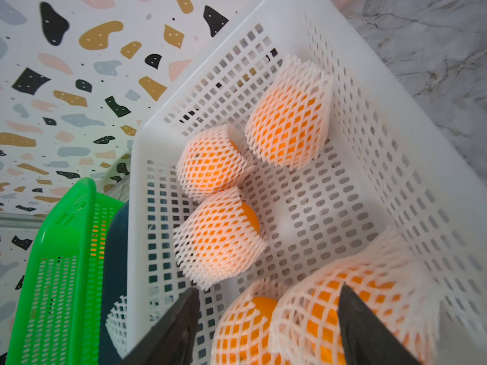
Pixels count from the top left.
How far the fingers are from the white basket at 389,174? A rough figure will do. Answer: 11 cm
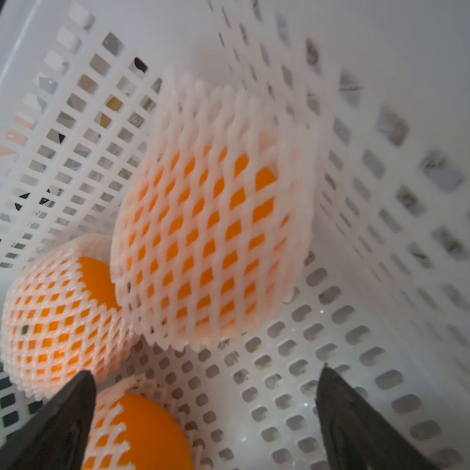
How far the fingers are from the white basket at 440,302? A rough figure will do. Answer: 7 cm
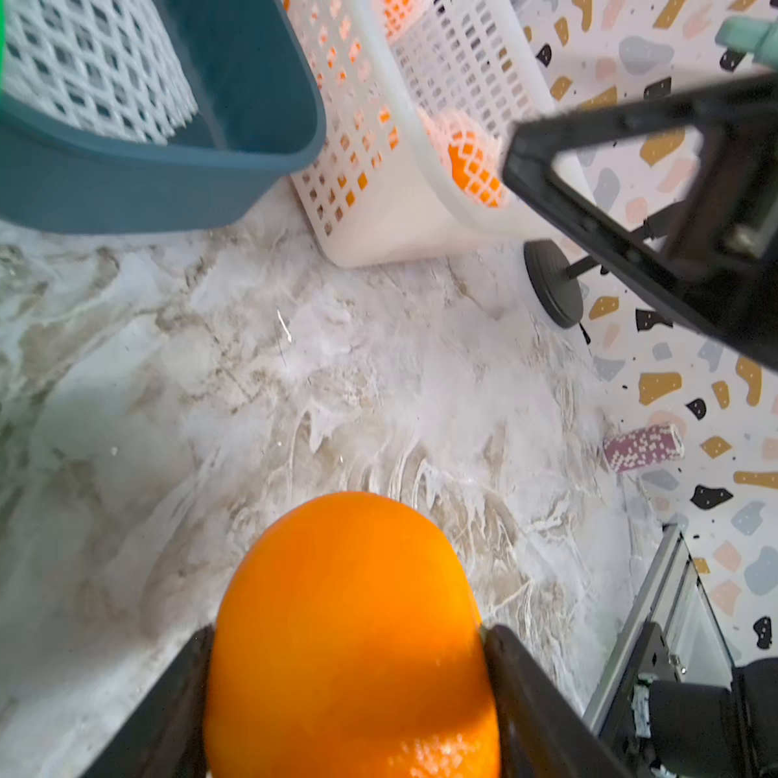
How far the fingers are from the white basket at 385,203? A rough figure will do. Answer: 19 cm
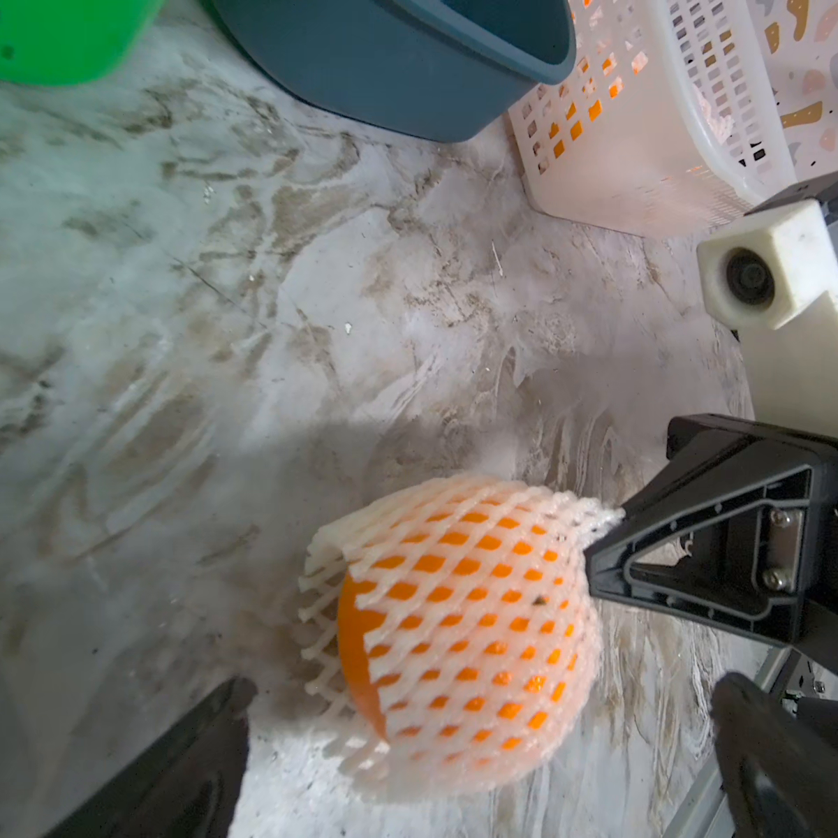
How far the fingers are from the green basket at 36,42? A rough figure will do. Answer: 17 cm
